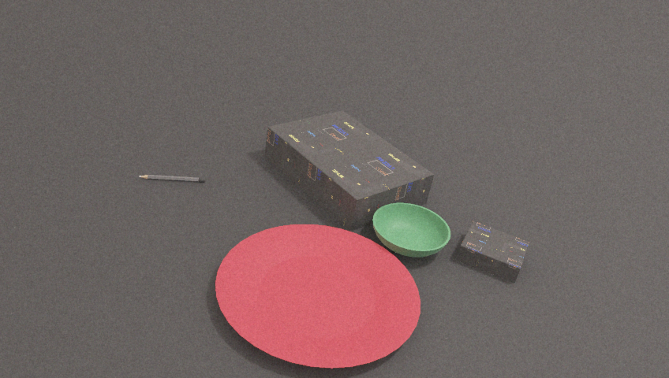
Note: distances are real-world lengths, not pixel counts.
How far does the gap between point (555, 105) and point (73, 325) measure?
3.705 ft

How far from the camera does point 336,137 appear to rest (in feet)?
3.307

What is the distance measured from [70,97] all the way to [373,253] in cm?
64.0

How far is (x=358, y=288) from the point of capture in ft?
2.593

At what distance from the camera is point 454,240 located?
0.915 meters

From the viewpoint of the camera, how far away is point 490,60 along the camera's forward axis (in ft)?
5.255

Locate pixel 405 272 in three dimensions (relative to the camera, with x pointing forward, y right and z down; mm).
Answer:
(811, 93, 109)

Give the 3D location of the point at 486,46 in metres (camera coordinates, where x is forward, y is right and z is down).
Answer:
(1.688, 0.414, -0.389)

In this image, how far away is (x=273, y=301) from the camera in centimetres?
74.9

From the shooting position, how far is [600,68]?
1682 mm

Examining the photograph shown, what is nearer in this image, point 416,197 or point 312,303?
point 312,303

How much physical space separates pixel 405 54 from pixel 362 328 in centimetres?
96.3

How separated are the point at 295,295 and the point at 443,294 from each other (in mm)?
198

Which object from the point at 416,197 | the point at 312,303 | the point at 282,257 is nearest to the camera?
the point at 312,303

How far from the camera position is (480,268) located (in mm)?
864

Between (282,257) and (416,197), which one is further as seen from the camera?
(416,197)

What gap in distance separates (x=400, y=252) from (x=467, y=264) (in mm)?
104

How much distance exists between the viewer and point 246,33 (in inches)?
59.09

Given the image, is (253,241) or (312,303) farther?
(253,241)

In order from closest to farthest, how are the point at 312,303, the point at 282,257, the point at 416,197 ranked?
the point at 312,303
the point at 282,257
the point at 416,197

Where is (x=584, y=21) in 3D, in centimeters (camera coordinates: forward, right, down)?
(205.9, 83.2, -55.8)

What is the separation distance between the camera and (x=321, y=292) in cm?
77.4

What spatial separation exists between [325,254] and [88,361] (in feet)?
1.059
